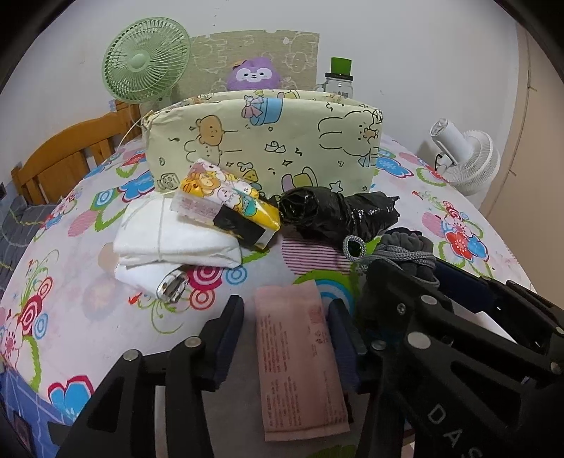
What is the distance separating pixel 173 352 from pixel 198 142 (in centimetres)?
14.1

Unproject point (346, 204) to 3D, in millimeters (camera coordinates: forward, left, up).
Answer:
(141, -42, 28)

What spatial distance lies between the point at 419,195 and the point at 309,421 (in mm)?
271

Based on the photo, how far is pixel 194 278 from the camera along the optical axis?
0.140 meters

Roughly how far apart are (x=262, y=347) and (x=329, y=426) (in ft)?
0.176

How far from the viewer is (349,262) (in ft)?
0.507

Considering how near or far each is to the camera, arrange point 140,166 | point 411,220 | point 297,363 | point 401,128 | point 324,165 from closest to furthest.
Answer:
1. point 297,363
2. point 324,165
3. point 411,220
4. point 140,166
5. point 401,128

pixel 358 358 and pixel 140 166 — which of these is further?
pixel 140 166

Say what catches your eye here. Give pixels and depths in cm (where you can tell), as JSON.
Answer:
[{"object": "green fan", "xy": [146, 62]}, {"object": "green-lidded glass jar", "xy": [340, 79]}, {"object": "cartoon tissue pack", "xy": [226, 204], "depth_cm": 12.7}, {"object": "purple plush toy", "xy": [252, 74], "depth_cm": 41.4}, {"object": "wooden chair", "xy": [60, 159]}, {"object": "flat pink packet", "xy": [300, 363], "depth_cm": 9.5}]

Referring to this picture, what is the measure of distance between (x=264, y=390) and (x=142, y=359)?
0.058 metres

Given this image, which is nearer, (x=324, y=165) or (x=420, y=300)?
(x=420, y=300)

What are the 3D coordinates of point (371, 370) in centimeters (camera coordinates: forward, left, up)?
(6.1, -3.0, -4.2)

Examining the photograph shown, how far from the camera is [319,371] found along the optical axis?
9.2 centimetres

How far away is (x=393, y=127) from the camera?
2.021 ft

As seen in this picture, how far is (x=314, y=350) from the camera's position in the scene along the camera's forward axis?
0.326ft

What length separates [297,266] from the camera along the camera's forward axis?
0.498 feet

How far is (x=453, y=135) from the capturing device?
0.464 m

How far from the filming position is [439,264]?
10.8 centimetres
